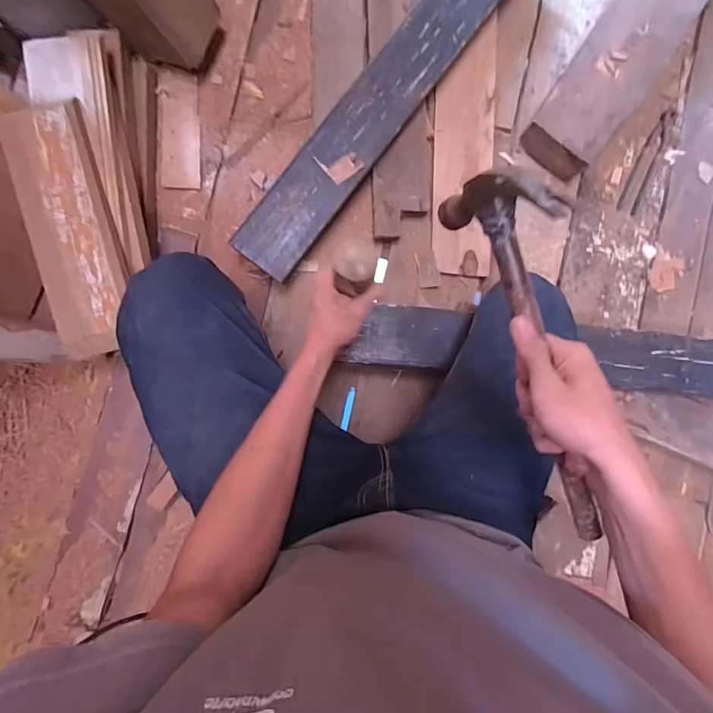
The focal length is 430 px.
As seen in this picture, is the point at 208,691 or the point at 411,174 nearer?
the point at 208,691

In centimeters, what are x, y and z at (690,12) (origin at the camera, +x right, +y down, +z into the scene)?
(59.1, -60.8, 71.8)

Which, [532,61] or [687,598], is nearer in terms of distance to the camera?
[687,598]

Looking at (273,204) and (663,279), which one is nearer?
(273,204)

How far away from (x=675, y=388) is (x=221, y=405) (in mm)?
716

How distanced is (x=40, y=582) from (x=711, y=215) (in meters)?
1.382

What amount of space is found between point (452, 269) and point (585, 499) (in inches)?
20.21

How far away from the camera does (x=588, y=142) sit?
71.3 centimetres

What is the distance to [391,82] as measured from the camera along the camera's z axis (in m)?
0.693

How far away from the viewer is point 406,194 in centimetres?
75.8

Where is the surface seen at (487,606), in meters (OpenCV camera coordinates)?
(0.085, 0.160, 0.272)

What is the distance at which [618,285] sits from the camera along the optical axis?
79.6 centimetres

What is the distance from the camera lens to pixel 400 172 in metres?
0.753

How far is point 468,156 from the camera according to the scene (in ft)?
2.540

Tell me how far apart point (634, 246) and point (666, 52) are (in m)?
0.329

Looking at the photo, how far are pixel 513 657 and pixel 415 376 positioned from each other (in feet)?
1.852

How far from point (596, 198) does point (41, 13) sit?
93.9 centimetres

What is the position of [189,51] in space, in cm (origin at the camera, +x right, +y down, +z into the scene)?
(-26.1, -48.5, 70.0)

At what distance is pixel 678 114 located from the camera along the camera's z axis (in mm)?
799

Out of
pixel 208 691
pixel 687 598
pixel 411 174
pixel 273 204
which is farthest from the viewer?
pixel 411 174

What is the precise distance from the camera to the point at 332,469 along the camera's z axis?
1.658 ft

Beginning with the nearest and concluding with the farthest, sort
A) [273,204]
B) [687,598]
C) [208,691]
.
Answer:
1. [208,691]
2. [687,598]
3. [273,204]

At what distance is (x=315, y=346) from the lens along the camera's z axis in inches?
18.47
